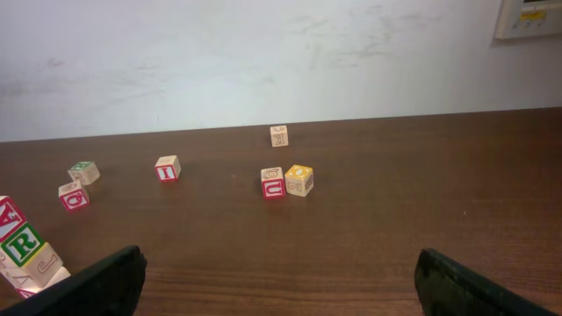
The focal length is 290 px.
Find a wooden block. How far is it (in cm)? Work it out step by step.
Location: (299, 175)
Edge pixels: (299, 165), (299, 195)
Apparent size = 195 - 165 = 30 px
Actual size ~ 4.2 cm
Depth = focal length * actual size / apparent size = 290 * 4.2 / 30 = 40.6 cm
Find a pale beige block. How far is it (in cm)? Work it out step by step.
Location: (84, 172)
Edge pixels: (78, 162), (89, 183)
Apparent size = sqrt((89 - 78)**2 + (183 - 162)**2) = 24 px
Actual size ~ 4.1 cm
Depth = focal length * actual size / apparent size = 290 * 4.1 / 24 = 49.5 cm
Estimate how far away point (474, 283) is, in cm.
6.9
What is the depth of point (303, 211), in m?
0.37
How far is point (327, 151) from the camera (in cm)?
50.4
